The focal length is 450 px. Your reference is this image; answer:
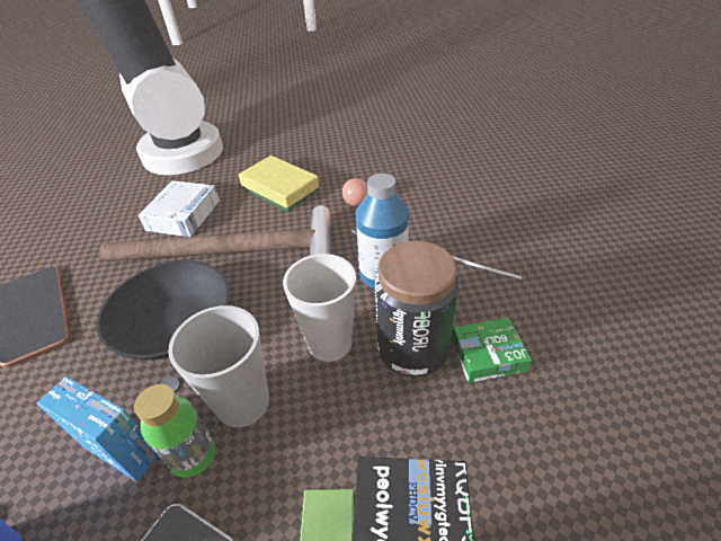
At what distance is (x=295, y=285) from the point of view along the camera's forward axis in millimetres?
457

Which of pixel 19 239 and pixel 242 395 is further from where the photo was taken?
pixel 19 239

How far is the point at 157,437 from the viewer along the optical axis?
0.358 meters

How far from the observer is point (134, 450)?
39.1cm

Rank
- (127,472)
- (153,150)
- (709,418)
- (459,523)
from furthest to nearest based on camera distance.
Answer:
(153,150)
(709,418)
(127,472)
(459,523)

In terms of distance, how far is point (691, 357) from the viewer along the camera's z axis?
1.533 ft

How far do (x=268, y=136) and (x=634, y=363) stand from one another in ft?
2.271

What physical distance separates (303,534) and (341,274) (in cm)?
23.0

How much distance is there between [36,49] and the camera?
4.296 feet

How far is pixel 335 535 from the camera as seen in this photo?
0.332 m

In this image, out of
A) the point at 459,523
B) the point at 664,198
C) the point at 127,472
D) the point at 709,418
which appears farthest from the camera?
the point at 664,198

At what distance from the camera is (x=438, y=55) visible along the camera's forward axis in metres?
1.107

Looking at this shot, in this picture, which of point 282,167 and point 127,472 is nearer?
point 127,472

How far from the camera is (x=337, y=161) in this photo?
779mm

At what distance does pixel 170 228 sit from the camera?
0.649 m

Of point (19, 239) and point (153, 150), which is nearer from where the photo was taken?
point (19, 239)

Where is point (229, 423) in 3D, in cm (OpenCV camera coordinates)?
(-12.5, 14.5, 43.2)

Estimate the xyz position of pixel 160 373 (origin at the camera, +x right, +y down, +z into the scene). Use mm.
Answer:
(-215, 111, 488)

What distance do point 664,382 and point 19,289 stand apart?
753mm

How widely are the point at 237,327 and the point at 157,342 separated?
0.149 meters

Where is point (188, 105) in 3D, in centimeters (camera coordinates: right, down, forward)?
(-27.2, -26.2, 72.0)

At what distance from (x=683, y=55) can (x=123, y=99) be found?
1.266 meters

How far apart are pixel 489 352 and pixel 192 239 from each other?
40.5cm
